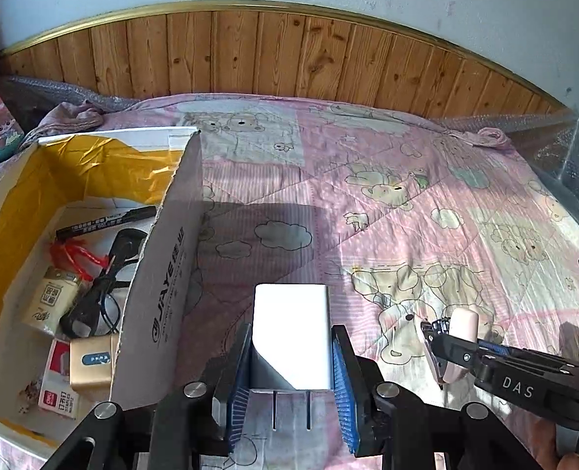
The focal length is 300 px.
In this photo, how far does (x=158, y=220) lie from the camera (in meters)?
0.194

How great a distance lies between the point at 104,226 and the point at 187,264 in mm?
138

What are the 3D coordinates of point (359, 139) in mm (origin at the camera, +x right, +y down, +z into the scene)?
(137, -189, 560)

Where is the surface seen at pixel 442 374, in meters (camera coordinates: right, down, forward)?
(0.119, 0.107, 0.194)

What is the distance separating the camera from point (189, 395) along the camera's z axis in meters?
0.072

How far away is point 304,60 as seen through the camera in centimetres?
55.9

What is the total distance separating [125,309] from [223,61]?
572 mm

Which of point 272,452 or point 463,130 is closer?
point 272,452

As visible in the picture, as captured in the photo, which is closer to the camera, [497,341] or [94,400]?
[94,400]

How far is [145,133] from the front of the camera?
287 millimetres

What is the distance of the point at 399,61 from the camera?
1.823 feet

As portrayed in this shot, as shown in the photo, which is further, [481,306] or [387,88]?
[387,88]

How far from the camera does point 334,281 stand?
1.076 feet

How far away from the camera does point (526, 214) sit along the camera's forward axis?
0.490 meters

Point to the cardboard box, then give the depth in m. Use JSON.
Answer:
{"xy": [159, 295], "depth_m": 0.201}

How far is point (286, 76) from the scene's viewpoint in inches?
23.02

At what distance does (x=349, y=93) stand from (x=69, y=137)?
0.558 meters

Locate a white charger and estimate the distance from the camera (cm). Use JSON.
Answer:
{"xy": [291, 334], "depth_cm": 10.8}

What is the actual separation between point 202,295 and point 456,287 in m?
0.306
